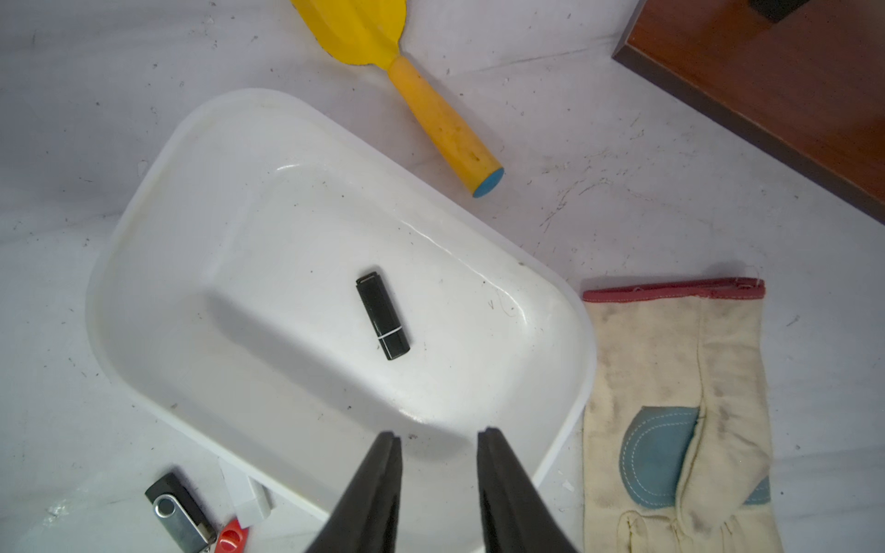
In the gripper's frame, the yellow scoop at (x=357, y=27)'s up/down displacement from the approach line is 13.2 centimeters up.
Relative to the camera, the yellow scoop at (x=357, y=27) sits at a depth of 21.0 centimeters.
Lining my fingers up with the cream fabric glove at (x=677, y=431) takes a sideways move of 17.1 centimeters right.
Relative to the end effector, the yellow scoop at (x=357, y=27) falls on the left.
Counting only the direction the gripper points, the cream fabric glove at (x=677, y=431) is ahead of the jaw tips by 9.0 centimeters.
